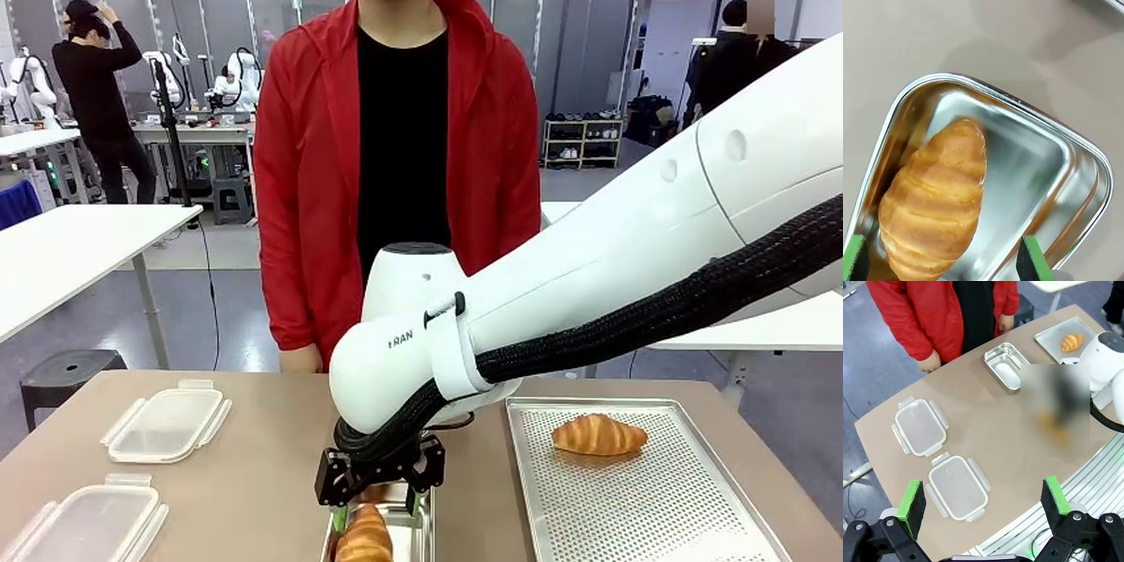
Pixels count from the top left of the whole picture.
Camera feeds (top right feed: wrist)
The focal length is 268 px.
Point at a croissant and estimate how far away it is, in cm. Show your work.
Location: (933, 199)
Endpoints: (893, 177), (977, 227)
Apparent size = √((977 - 893)² + (227 - 177)²) = 98 px
Real size ≈ 6.3 cm
Depth = focal length · real size / apparent size = 268 · 6.3 / 98 = 17.2 cm
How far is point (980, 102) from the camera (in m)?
0.17
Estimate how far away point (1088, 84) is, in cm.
15.8
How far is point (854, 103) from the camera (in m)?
0.19
